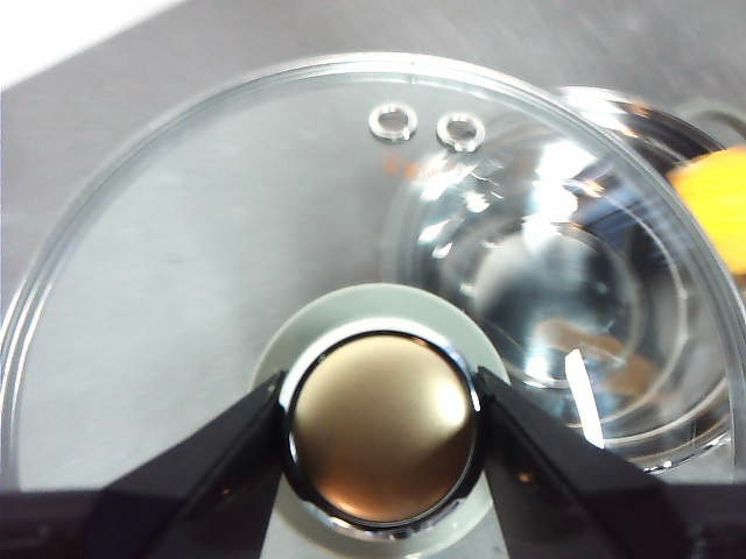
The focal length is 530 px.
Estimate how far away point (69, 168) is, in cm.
56.2
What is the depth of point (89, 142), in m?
0.568
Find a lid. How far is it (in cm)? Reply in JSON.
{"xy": [330, 174], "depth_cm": 52.1}
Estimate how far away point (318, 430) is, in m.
0.125
